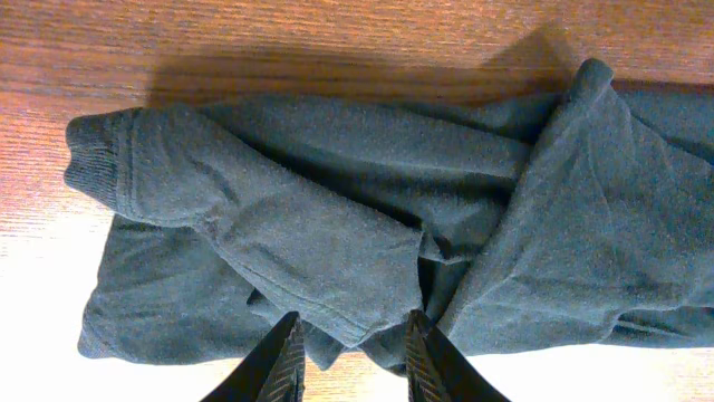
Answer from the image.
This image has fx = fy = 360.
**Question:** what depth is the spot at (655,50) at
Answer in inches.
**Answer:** 7

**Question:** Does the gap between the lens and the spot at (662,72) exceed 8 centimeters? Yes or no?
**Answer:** yes

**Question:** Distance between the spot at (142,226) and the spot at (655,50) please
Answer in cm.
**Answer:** 27

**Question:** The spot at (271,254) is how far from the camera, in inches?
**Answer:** 6

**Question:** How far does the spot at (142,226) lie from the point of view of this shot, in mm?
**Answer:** 168

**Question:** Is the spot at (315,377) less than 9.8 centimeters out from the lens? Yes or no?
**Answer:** no

